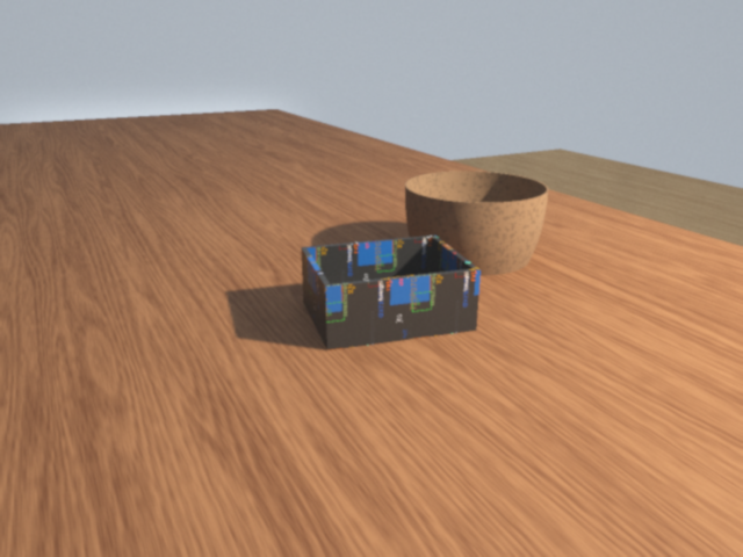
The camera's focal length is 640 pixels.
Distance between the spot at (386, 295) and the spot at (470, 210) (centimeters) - 13.5 cm
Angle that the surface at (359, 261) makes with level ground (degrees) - 90°
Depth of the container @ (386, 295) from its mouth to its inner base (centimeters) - 4.0 cm
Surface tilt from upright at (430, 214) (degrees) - 2°
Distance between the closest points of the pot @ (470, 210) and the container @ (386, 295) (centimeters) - 2.9 cm
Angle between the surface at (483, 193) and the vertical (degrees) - 4°
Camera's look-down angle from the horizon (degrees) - 21°
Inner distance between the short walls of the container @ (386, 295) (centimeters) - 9.6 cm
